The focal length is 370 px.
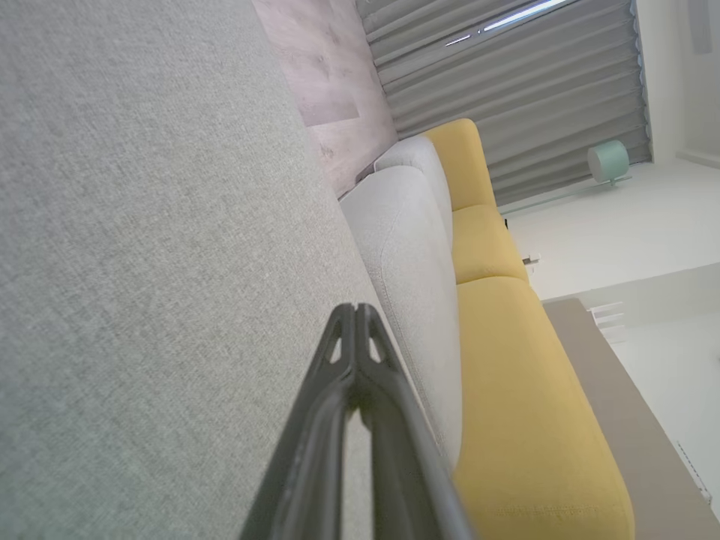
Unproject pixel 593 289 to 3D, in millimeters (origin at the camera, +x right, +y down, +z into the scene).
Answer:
(1175, 97, 1847)

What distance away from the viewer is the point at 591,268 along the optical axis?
6.633 feet

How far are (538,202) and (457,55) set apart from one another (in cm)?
145.3

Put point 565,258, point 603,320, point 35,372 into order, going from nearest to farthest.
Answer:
point 35,372 < point 603,320 < point 565,258

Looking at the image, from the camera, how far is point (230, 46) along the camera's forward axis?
0.255 metres

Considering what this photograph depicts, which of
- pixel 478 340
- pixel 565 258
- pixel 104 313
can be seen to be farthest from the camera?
pixel 565 258

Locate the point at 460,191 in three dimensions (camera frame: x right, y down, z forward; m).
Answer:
(0.746, -0.580, 2.761)

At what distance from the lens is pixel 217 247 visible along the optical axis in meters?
0.178

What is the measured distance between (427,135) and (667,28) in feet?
6.661

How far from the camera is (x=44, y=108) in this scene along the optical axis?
0.120 meters

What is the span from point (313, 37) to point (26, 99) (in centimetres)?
196.6

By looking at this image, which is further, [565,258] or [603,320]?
[565,258]

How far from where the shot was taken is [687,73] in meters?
2.842

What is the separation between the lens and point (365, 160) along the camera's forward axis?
209.3 centimetres

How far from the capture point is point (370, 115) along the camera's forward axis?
2518 millimetres

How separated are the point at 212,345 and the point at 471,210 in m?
2.686

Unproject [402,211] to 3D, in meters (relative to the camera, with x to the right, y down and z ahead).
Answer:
(0.106, -0.148, 0.935)

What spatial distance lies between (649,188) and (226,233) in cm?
344.9

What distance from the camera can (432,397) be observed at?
710mm

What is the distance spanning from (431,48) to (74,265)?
3675 millimetres

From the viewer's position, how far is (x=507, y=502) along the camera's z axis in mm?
756

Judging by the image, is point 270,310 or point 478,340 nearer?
point 270,310
